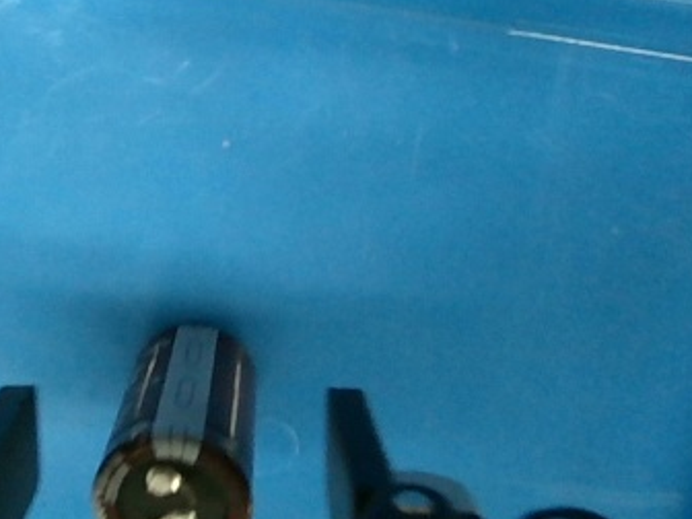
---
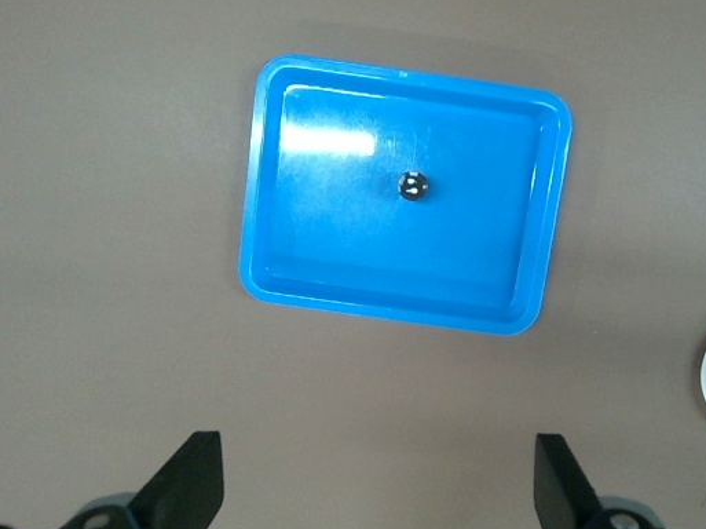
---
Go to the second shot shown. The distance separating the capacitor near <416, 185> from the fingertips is four hundred nine millimetres.
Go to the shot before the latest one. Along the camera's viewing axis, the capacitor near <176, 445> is one hundred forty-five millimetres out.
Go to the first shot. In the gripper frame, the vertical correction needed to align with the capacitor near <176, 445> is eleven millimetres up.
